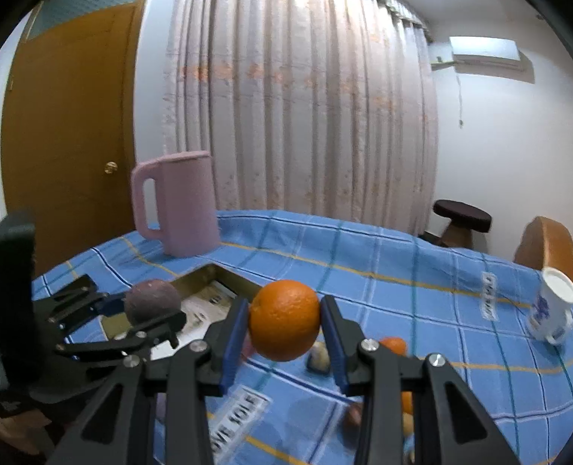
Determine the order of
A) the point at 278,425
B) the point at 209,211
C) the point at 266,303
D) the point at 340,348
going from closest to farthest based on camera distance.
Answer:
the point at 340,348, the point at 266,303, the point at 278,425, the point at 209,211

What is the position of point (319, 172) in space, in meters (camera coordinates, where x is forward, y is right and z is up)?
(1.396, 0.206, 0.376)

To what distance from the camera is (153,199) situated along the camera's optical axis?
3.375ft

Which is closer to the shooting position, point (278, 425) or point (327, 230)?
point (278, 425)

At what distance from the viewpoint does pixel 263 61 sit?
94.9 centimetres

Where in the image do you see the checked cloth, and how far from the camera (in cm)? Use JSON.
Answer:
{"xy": [364, 258], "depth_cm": 40.1}

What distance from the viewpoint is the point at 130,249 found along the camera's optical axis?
0.442m

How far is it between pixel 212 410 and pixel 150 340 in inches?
4.14

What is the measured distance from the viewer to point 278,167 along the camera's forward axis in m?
1.261

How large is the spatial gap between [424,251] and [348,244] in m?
0.145

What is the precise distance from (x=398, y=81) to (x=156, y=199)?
205.1cm

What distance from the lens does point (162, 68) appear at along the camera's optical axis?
73.9 cm

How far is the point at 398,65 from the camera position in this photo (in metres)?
1.443

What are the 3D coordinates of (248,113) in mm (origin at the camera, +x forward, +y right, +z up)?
(1038, -185, 599)

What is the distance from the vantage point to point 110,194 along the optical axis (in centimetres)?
86.3

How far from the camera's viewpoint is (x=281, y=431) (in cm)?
14.5

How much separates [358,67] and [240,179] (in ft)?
3.714

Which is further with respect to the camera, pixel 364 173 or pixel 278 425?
pixel 364 173
